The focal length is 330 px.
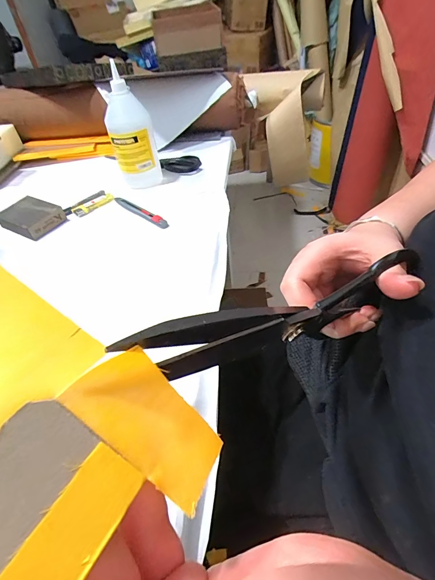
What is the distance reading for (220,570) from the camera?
0.366ft

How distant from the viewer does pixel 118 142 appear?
1.879ft

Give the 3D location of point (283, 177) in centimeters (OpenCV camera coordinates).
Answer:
(17.0, -28.9, 84.8)

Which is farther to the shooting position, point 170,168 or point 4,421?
point 170,168

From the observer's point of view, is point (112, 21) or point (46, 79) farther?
point (112, 21)

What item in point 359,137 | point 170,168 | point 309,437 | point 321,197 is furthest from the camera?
point 321,197

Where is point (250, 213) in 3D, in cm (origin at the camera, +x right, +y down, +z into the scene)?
(20.3, -46.1, 200.6)

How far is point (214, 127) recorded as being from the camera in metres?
0.774

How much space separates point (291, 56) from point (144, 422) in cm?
249.8

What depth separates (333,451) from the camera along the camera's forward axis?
11.68 inches

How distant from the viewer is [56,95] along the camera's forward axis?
755mm

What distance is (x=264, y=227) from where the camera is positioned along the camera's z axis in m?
1.903

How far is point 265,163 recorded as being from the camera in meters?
2.268

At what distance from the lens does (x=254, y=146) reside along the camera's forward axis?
7.091ft

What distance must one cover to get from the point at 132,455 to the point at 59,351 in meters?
0.039

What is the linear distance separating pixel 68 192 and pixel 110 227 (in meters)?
0.190

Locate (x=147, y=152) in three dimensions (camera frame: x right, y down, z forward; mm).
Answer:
(-125, -247, 594)

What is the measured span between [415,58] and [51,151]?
122.6 cm

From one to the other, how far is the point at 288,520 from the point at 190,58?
112.2 centimetres

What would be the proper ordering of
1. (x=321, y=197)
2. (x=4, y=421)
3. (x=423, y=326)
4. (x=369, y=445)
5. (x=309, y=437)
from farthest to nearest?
(x=321, y=197)
(x=309, y=437)
(x=369, y=445)
(x=423, y=326)
(x=4, y=421)

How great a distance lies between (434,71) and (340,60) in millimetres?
491

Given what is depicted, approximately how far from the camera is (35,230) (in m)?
0.528

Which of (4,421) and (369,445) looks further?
(369,445)
